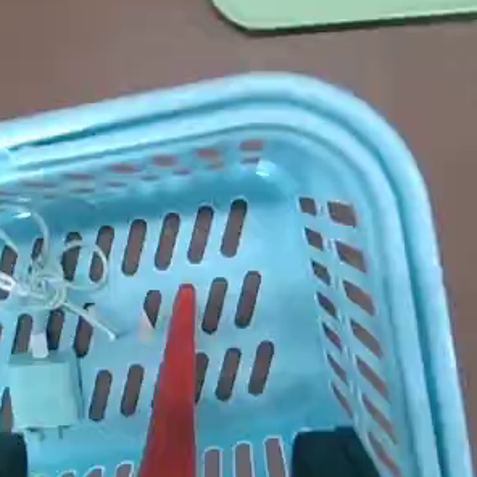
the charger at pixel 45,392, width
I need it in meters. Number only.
0.044
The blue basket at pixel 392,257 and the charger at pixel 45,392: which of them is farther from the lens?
charger
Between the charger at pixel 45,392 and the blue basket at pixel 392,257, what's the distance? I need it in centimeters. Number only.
25.5
